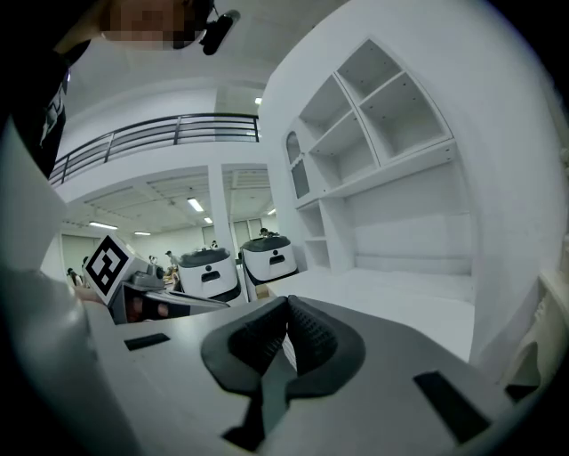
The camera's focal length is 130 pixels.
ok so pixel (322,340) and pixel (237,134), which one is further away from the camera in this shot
Pixel (237,134)

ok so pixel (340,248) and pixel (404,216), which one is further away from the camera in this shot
Pixel (340,248)

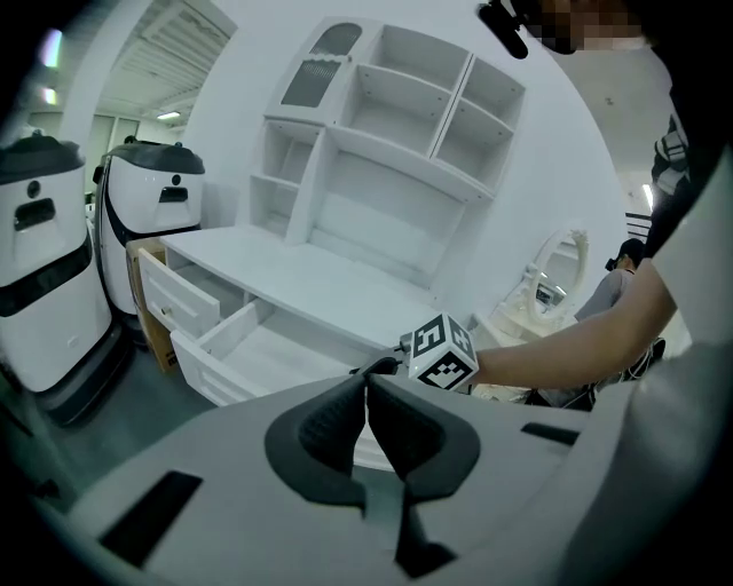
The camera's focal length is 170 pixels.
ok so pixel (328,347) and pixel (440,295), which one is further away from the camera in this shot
Pixel (440,295)

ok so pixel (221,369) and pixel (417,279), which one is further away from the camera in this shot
Pixel (417,279)

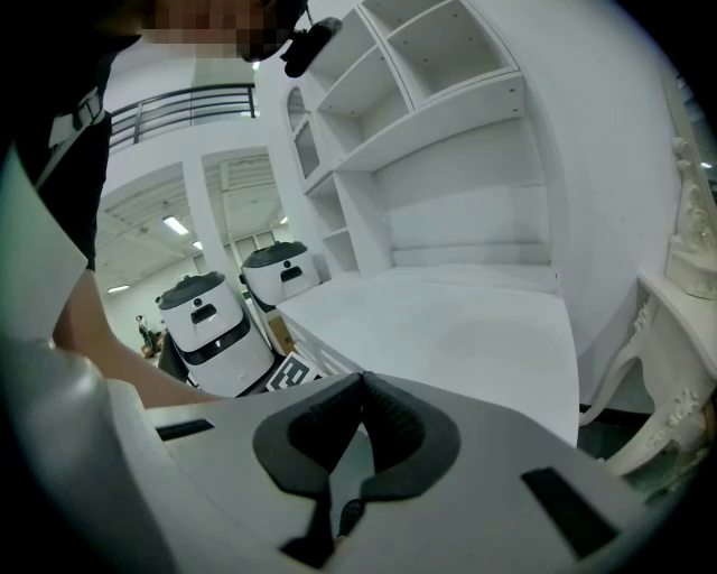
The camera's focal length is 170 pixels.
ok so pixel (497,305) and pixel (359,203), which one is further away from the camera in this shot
Pixel (359,203)

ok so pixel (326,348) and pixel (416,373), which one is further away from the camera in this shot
Pixel (326,348)

